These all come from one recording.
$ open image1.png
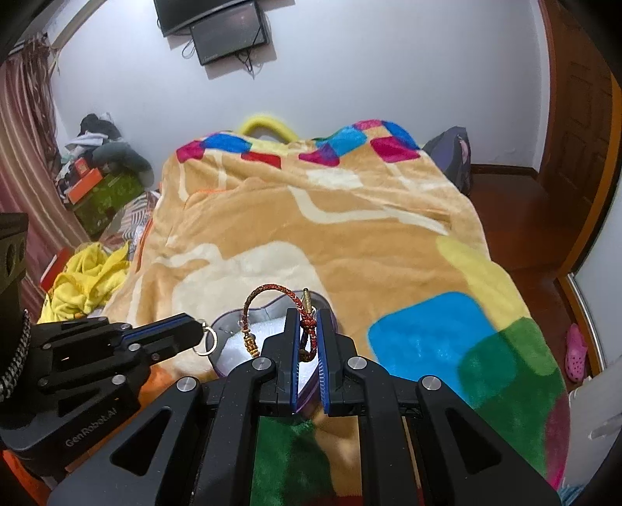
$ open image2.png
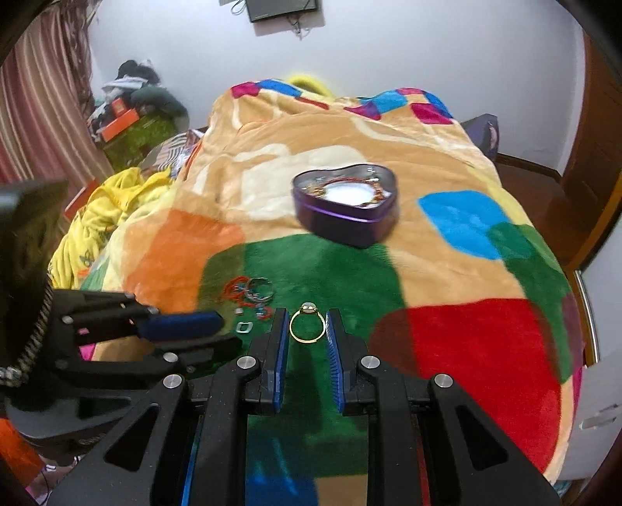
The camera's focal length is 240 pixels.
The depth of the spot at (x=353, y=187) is 23 centimetres.
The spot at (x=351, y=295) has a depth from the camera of 16 centimetres.
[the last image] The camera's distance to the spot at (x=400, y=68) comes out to 97 centimetres.
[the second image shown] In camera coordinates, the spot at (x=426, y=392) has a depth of 6 centimetres.
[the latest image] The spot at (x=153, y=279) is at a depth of 17 centimetres.
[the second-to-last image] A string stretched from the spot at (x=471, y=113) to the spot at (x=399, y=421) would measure 171 centimetres.
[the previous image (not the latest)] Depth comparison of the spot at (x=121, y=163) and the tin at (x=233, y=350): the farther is the spot at (x=121, y=163).
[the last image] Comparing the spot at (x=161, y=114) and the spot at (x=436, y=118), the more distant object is the spot at (x=161, y=114).
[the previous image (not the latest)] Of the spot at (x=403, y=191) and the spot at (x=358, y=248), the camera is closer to the spot at (x=358, y=248).
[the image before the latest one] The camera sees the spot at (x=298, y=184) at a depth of 48 centimetres.
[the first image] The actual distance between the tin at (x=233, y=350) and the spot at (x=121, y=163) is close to 175 centimetres.
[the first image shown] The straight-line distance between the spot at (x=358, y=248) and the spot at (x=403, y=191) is 28 centimetres.
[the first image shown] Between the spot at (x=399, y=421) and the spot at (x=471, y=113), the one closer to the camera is the spot at (x=399, y=421).
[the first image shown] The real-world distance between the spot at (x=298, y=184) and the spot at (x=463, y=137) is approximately 111 centimetres.
